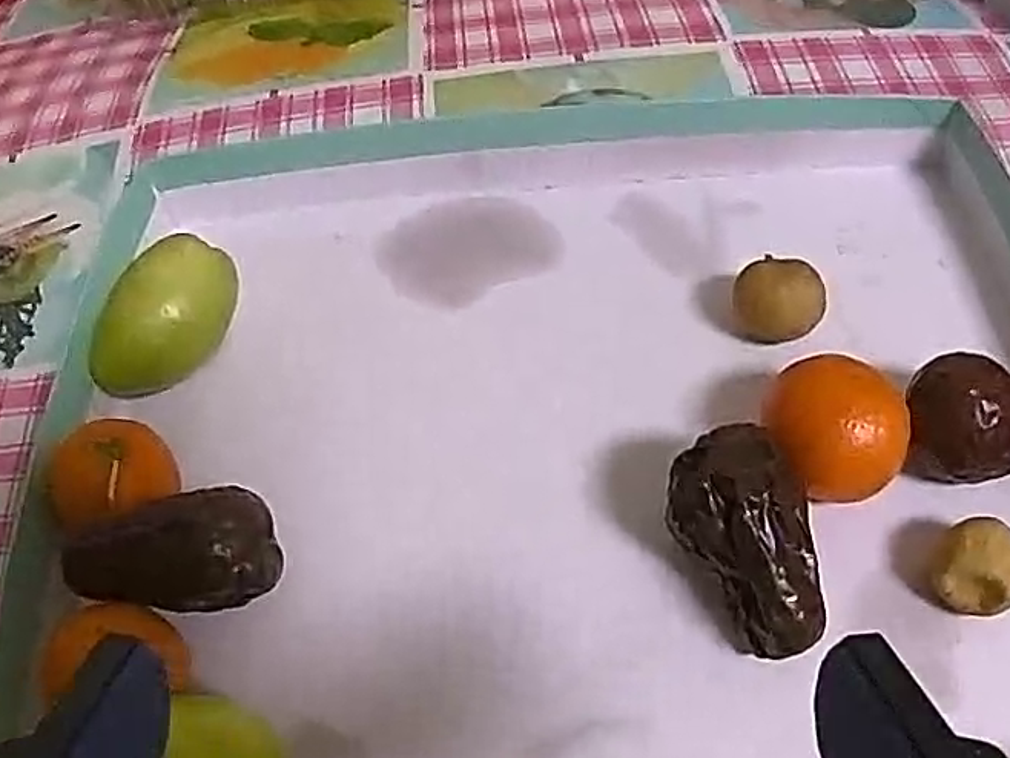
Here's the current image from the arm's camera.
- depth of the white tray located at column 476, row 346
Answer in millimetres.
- Approximately 276 millimetres.
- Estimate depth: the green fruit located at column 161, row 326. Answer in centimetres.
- Depth: 25.7 centimetres.
